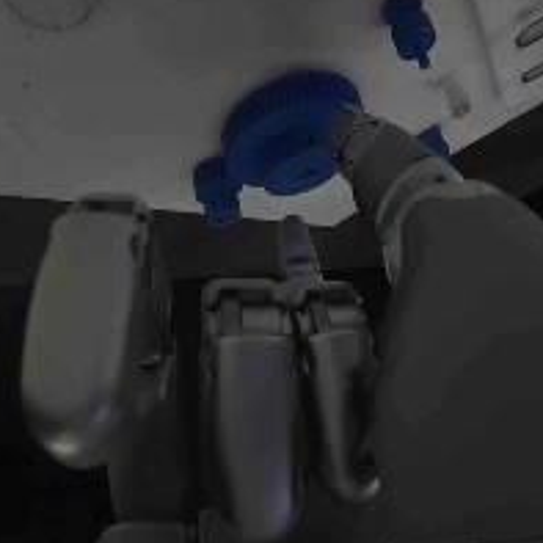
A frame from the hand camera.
1. How far off is the point at x=119, y=114 from whoever took this picture?
12.1 cm
2. Let me know the depth of the point at x=227, y=161.
14.6 cm
3. Looking at this photo, what's the depth of the point at x=282, y=166?
14.8 cm
4. Looking at this photo, is the point at x=119, y=130 or the point at x=472, y=139 farther from where the picture was taken?
The point at x=472, y=139
5. Along the viewing direction, how far away is the point at x=147, y=117?
12.7 cm
6. Tell me how far it is between the point at x=119, y=130 and the point at x=227, y=161.
4.2 cm
7. distance camera the point at x=108, y=106
11.6 cm
